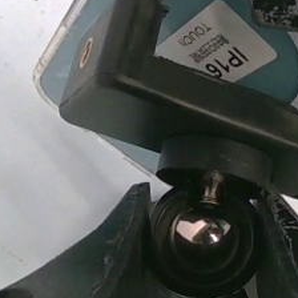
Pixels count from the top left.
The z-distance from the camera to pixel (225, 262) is 8.8 centimeters.
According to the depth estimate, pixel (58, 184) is 30.5 centimeters from the camera.
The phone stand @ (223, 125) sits 11.7 centimeters from the camera.
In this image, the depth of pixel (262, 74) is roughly 12.4 centimeters.
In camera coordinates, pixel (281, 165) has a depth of 12.9 centimeters.
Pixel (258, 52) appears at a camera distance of 12.0 centimeters.
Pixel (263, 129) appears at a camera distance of 11.8 centimeters.
